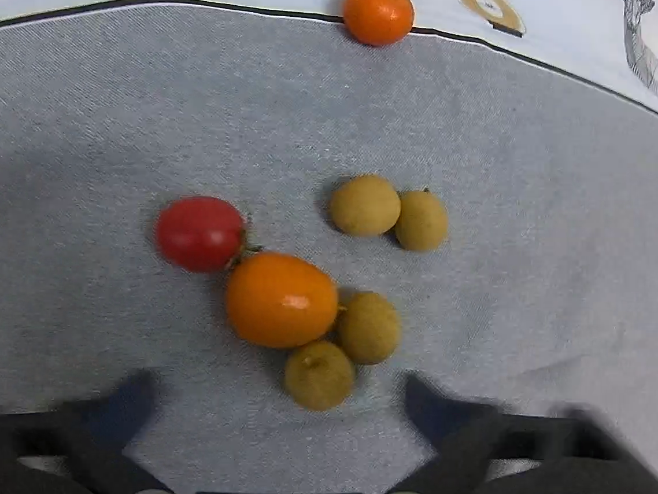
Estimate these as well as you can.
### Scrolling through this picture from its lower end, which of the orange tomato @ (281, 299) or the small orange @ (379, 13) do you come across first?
the orange tomato

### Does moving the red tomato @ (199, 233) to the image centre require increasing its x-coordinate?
yes

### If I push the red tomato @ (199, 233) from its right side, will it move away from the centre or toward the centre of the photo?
away from the centre

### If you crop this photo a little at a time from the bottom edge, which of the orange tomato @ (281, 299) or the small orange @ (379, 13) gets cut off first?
the orange tomato

